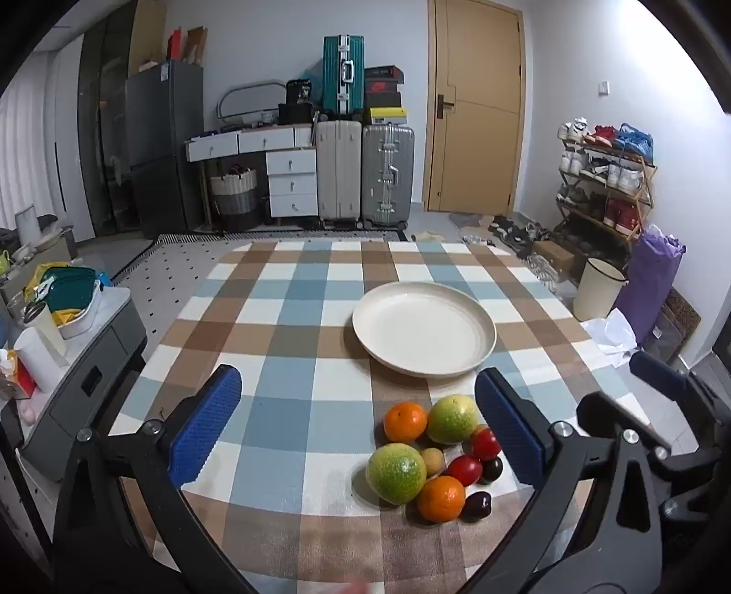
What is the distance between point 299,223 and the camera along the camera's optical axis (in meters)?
2.40

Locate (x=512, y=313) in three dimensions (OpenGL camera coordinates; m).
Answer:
(0.307, -0.052, -0.495)

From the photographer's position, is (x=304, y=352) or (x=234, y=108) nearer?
(x=304, y=352)

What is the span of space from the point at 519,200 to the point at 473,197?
2.075 feet

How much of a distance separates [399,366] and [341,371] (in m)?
0.08

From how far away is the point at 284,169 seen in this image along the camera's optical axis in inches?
80.84

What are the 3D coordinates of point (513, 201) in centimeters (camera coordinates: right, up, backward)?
(179.2, 98.5, -278.0)

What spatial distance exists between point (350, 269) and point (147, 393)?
18.70 inches

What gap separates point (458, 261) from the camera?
0.68 m

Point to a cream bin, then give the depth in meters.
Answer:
(598, 288), 1.208 meters

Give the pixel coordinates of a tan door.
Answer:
[474,105]

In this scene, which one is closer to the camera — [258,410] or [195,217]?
[258,410]

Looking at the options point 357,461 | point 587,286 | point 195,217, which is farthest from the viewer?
point 195,217

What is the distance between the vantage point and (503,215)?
2.82 m

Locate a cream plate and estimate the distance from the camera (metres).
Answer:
(424, 328), 0.446 metres

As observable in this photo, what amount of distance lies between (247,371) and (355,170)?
196.2 centimetres

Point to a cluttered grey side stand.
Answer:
(82, 361)

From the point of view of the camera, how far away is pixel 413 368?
1.219 feet

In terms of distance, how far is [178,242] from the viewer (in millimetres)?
2182

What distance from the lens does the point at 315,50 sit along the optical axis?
187.2 cm

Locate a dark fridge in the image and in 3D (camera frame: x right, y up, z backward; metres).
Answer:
(165,145), at (-1.735, 1.271, -1.849)

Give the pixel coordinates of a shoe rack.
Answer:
(603, 182)

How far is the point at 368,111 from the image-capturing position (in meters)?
1.92
